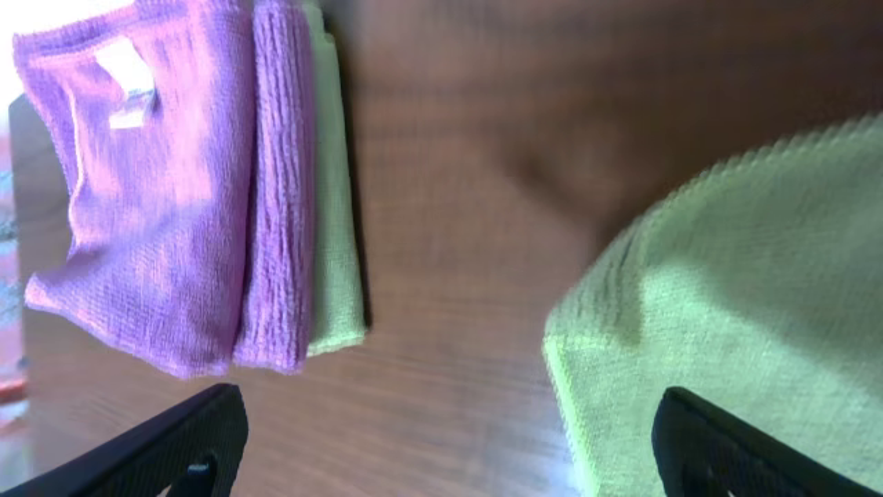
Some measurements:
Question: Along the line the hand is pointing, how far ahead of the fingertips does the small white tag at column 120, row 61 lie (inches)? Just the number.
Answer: 6.1

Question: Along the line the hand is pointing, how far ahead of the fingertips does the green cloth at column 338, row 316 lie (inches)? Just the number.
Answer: 3.6

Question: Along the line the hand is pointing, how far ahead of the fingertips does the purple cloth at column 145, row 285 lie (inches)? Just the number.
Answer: 3.3

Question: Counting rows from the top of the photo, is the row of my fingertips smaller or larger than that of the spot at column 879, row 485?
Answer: smaller

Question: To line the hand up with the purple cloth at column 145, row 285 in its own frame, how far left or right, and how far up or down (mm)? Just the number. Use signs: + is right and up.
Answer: -121, -21

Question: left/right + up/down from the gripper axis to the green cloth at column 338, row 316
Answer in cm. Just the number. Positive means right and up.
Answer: -4.6, -4.1

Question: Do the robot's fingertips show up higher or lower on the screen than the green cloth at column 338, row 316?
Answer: lower

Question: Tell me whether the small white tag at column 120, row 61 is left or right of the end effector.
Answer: left

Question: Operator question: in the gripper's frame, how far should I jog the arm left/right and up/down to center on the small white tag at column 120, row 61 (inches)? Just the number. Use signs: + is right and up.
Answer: -6.0, 2.4

